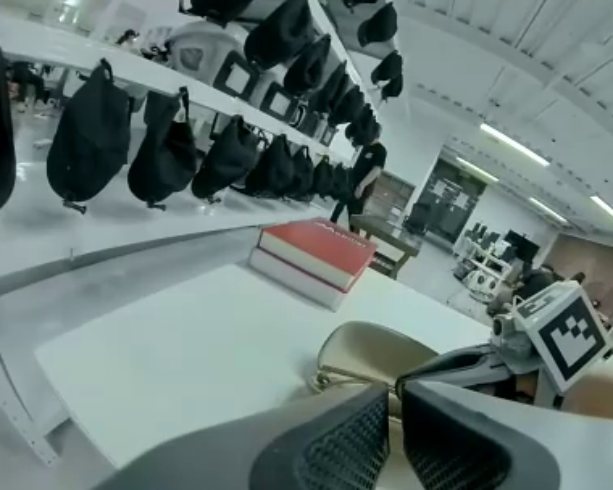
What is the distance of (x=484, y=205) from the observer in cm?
348.1

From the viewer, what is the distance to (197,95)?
0.58 metres

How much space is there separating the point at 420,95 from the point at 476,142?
1261 mm

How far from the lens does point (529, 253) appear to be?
9.826 ft

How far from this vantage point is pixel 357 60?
5.230 feet

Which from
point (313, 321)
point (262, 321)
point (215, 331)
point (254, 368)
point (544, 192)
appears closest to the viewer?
point (254, 368)

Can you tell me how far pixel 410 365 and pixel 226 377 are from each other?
0.20 m

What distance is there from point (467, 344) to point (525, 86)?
10.456ft

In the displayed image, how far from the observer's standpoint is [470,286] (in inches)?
132.74

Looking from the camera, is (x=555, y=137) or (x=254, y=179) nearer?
(x=254, y=179)

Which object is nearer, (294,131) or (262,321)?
(262,321)

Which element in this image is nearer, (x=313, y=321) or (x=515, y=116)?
(x=313, y=321)

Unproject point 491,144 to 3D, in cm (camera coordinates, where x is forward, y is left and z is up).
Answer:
(316.0, -294.0, 181.6)

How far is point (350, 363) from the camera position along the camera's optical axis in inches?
10.20

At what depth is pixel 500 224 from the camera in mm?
3373

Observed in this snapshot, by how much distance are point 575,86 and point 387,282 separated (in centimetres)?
286.0

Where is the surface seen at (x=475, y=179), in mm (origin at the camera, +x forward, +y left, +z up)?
(3408, -2760, 1198)

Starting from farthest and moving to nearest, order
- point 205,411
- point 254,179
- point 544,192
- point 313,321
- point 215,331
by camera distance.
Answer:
point 544,192, point 254,179, point 313,321, point 215,331, point 205,411

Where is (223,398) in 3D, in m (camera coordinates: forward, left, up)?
(0.197, 0.080, -0.130)

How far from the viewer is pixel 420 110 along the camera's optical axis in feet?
12.02

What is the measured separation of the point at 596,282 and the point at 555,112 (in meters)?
3.21

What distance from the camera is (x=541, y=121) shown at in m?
2.07

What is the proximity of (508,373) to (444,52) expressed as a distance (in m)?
3.55
